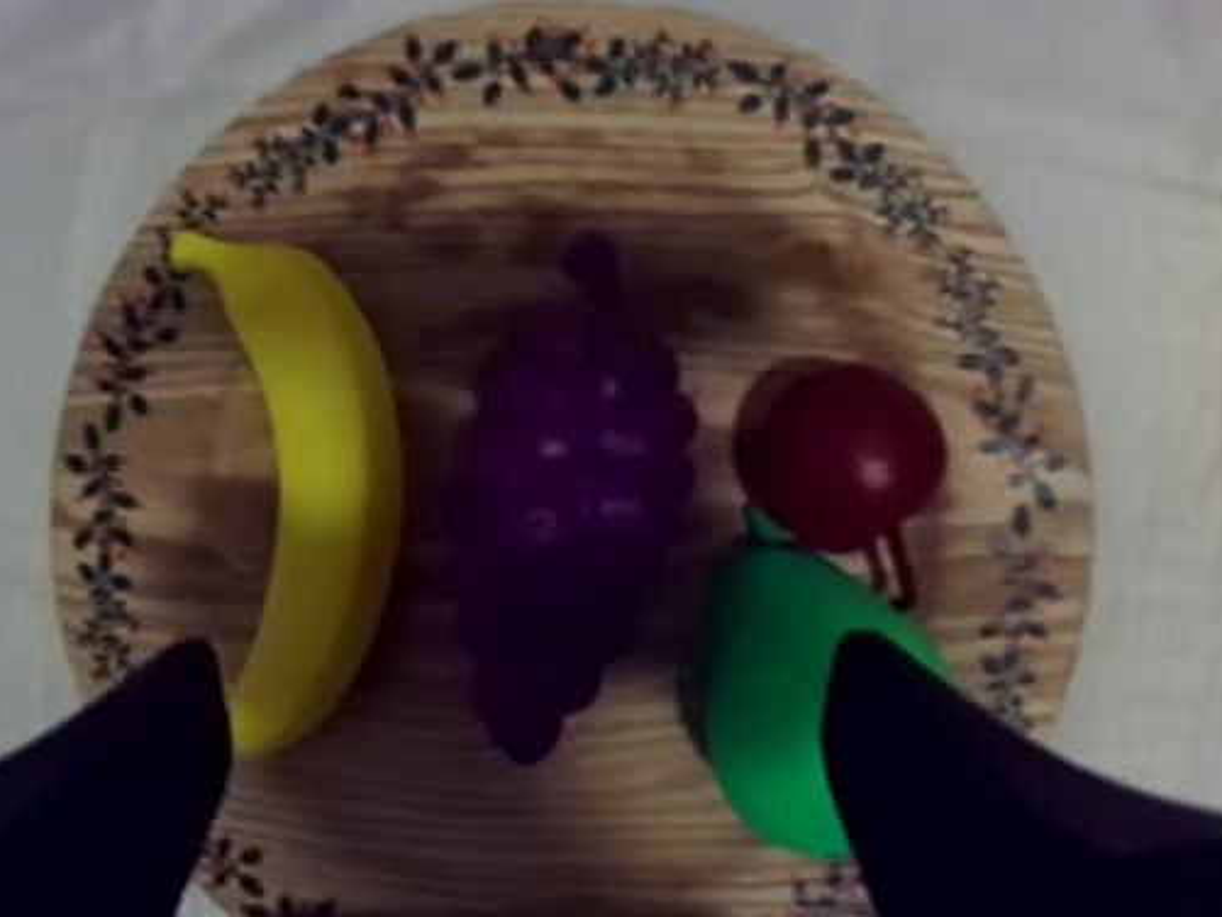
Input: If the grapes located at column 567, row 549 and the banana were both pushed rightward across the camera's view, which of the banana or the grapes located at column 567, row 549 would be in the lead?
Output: The grapes.
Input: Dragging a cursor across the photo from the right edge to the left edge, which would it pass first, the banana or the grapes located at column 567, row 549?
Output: The grapes.
